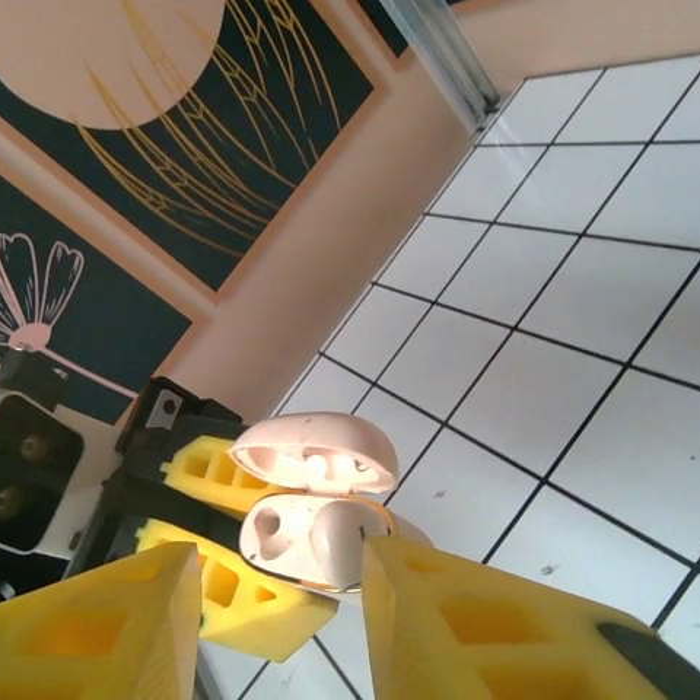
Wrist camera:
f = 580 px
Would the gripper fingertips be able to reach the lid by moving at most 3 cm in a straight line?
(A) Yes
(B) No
(B)
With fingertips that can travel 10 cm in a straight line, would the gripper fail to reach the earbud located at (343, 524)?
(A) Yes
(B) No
(B)
